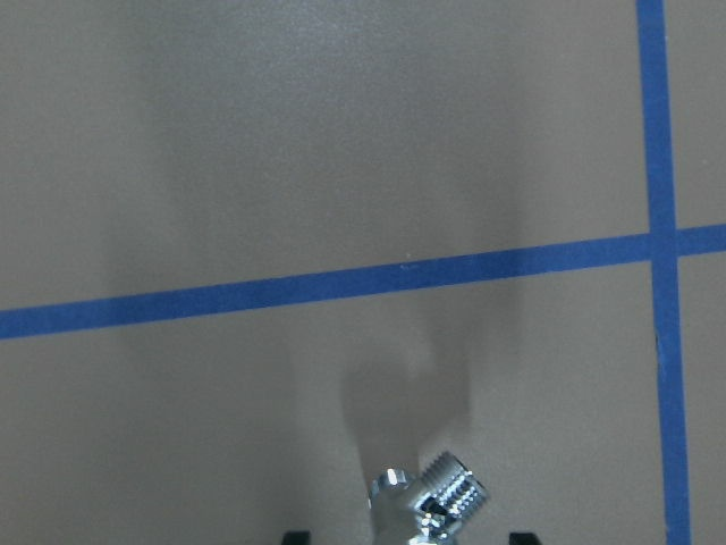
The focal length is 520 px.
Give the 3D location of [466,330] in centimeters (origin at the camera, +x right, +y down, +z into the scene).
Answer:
(3.7, 2.2, 18.8)

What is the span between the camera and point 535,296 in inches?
7.42

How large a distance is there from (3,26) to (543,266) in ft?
0.654

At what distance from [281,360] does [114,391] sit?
0.059m

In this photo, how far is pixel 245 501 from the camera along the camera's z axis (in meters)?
0.189

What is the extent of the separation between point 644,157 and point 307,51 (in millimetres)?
124

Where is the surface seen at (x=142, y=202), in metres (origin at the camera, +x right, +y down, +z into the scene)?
(-0.075, -0.023, 0.178)

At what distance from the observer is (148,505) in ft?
0.616

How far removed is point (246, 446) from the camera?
18.8cm

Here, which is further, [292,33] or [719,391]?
[719,391]

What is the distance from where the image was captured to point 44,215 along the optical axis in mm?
176

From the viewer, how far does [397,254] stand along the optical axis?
0.605 feet

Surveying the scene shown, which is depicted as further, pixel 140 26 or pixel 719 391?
pixel 719 391

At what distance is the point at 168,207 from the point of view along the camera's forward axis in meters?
0.178

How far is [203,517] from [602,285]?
16.7 centimetres

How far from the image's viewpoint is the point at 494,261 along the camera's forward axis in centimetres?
18.7

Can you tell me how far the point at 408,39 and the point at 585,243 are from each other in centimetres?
9.5

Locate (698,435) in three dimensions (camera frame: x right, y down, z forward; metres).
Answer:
(0.127, 0.062, 0.197)

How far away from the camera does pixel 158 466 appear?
0.612 ft

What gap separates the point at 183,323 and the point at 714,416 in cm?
19.9
